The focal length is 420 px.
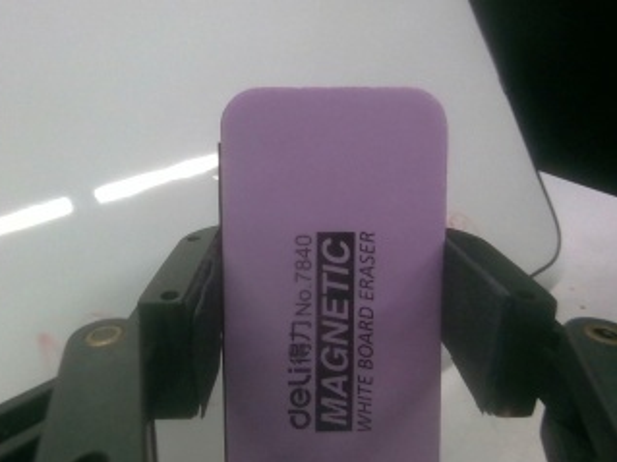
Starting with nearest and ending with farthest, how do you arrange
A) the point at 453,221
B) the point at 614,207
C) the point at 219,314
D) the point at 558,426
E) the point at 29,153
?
the point at 558,426, the point at 219,314, the point at 29,153, the point at 453,221, the point at 614,207

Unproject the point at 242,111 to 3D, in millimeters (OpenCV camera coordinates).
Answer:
(-14, -25, 87)

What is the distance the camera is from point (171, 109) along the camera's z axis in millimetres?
197

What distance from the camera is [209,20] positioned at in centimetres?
22.1

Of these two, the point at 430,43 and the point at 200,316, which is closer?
the point at 200,316

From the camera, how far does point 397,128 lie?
0.089 m

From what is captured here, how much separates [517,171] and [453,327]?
0.281 meters

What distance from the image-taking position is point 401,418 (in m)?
0.085

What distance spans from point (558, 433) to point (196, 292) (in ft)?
0.197

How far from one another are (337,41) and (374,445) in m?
0.240

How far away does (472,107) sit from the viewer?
12.33 inches

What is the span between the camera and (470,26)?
336mm

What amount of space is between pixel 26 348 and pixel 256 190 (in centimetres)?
12.3

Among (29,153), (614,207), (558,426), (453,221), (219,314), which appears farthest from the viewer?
(614,207)

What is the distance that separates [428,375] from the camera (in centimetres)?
8.7

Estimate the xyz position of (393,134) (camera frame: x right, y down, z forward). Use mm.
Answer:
(18, -20, 89)

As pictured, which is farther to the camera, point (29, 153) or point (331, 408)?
point (29, 153)

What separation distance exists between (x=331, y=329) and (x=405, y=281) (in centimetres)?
1.8

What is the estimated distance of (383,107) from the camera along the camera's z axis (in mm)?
89

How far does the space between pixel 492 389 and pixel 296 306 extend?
37 millimetres

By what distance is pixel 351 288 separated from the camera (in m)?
0.085

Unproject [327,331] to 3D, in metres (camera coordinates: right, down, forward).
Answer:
(0.004, 0.020, 0.084)

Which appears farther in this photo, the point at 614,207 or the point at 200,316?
the point at 614,207
